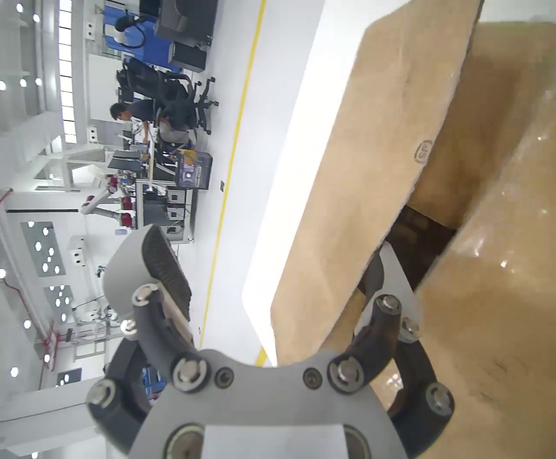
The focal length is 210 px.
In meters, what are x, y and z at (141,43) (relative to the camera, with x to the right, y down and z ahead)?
(-1.819, -2.616, 2.676)

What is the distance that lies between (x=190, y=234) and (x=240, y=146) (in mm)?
2216

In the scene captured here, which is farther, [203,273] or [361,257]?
[203,273]

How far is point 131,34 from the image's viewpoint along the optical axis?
2.507 m

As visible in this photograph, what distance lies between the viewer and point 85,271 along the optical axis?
536.1 centimetres

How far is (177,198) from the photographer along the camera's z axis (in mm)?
3096

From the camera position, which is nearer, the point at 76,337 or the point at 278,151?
the point at 278,151

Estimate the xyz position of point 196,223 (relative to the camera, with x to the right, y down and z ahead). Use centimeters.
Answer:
(-119.5, -11.0, 333.1)

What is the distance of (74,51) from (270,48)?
5.905 metres

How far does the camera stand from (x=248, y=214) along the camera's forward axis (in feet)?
6.305

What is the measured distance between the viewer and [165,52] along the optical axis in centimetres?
293.6

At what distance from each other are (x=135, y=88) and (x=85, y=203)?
1.923m

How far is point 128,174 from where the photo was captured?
109.74 inches

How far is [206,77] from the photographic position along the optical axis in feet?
8.854

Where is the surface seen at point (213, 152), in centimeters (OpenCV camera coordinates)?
(-71.3, -96.6, 256.3)

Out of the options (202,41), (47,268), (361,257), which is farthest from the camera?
(47,268)

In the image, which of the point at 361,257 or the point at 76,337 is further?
the point at 76,337

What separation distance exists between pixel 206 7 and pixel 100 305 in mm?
6616

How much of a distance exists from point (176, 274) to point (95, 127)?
7192 mm

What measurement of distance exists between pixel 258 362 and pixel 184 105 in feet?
9.427

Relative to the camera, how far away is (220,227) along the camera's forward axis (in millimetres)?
2491

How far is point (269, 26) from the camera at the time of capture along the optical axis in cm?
151.4

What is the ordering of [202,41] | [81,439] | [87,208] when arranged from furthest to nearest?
[81,439]
[87,208]
[202,41]
